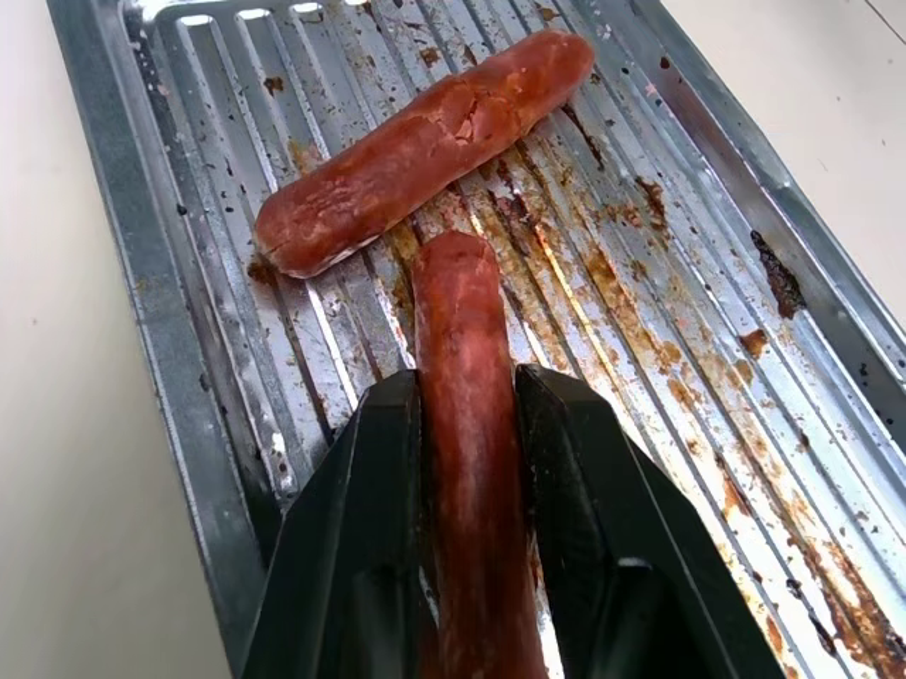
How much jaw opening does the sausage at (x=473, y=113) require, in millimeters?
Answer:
17 millimeters.
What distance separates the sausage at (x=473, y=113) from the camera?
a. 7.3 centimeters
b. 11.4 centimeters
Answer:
b.
